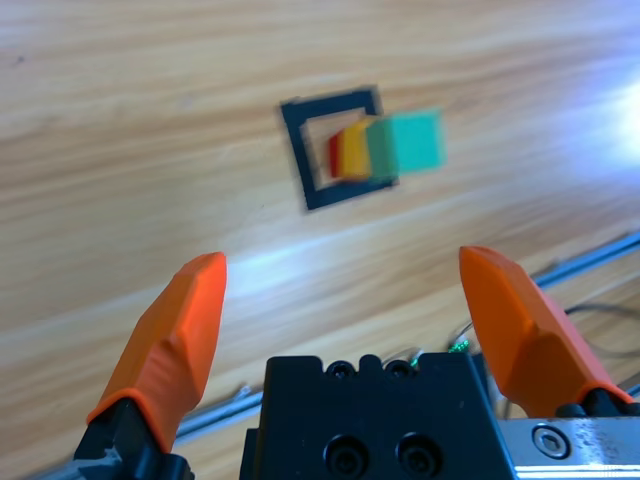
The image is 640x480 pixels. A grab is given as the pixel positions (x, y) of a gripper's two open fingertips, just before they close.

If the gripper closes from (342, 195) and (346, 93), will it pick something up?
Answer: No

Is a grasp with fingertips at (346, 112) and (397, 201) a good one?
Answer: Yes

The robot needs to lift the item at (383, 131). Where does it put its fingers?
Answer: [[377, 103], [409, 189]]

